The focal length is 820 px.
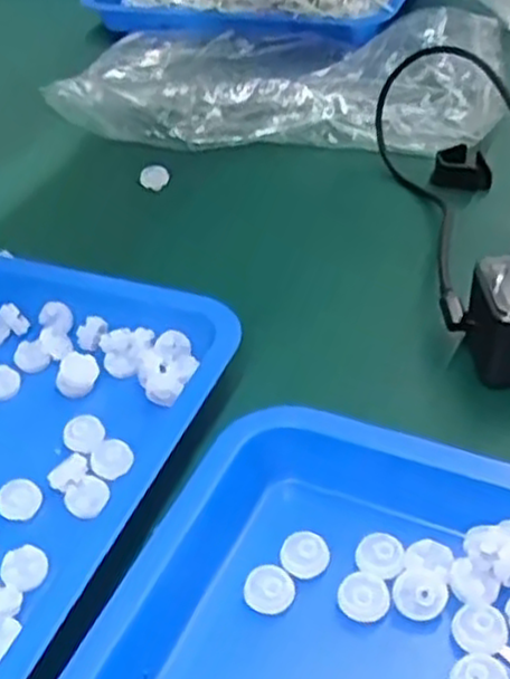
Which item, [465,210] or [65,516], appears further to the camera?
[465,210]

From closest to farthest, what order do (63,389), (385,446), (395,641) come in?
(395,641)
(385,446)
(63,389)

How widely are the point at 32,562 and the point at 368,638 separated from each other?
15.1 centimetres

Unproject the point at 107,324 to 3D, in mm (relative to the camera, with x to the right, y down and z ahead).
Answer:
(-85, -8, 472)

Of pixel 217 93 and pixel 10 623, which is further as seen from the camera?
pixel 217 93

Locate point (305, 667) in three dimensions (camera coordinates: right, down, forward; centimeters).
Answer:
(2.1, 13.4, 32.6)

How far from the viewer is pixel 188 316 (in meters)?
0.46

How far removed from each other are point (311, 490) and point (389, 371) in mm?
140

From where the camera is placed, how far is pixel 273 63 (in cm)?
76.8

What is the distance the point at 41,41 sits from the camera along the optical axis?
1309 millimetres

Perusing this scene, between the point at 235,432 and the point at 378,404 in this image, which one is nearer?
the point at 235,432

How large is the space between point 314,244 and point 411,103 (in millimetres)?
171

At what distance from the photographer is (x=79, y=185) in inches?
24.11

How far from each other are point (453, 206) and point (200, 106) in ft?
0.72

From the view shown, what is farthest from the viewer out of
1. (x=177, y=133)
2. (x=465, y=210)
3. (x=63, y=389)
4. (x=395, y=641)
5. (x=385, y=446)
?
(x=177, y=133)

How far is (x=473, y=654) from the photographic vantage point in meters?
0.31

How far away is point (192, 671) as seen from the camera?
0.32 meters

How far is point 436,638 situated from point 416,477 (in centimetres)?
7.0

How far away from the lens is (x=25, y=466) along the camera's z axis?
0.41 metres

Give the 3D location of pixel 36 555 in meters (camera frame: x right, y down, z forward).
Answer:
(-0.099, 0.098, 0.361)

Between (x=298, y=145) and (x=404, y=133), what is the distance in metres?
0.08

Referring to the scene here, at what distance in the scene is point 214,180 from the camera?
61.5 cm

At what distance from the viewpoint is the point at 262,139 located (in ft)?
2.10
